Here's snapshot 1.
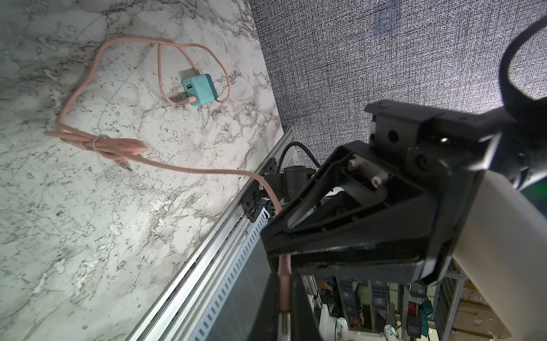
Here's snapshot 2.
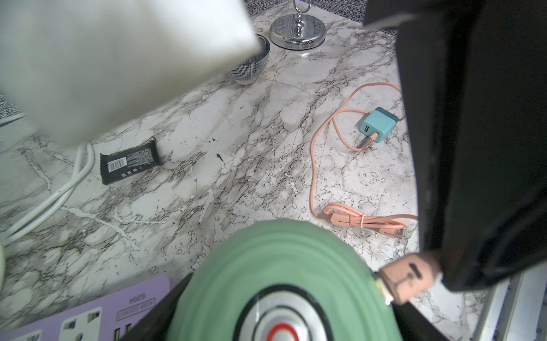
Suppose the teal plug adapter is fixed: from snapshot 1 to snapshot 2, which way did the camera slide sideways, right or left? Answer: left
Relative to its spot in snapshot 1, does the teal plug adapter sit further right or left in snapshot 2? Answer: right
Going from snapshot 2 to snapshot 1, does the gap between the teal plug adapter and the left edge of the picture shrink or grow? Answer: shrink
